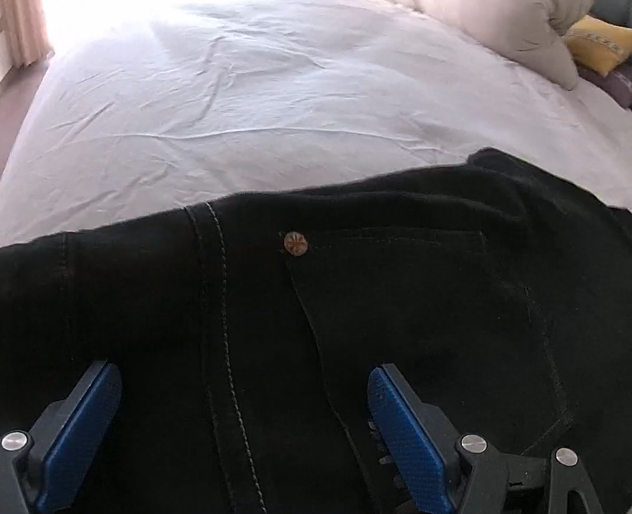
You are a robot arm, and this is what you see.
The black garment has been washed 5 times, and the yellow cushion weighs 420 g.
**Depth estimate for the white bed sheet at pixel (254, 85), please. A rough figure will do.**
About 0.32 m

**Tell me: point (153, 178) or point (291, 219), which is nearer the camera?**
Point (291, 219)

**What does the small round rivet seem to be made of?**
Copper-coloured metal

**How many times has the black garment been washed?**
The black garment has been washed 5 times.

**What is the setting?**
A bed in a bedroom

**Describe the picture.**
Two blue-padded gripper fingers are over a black garment with stitched seams and a copper-coloured rivet, lying on a pale bed sheet with cushions in the top right corner.

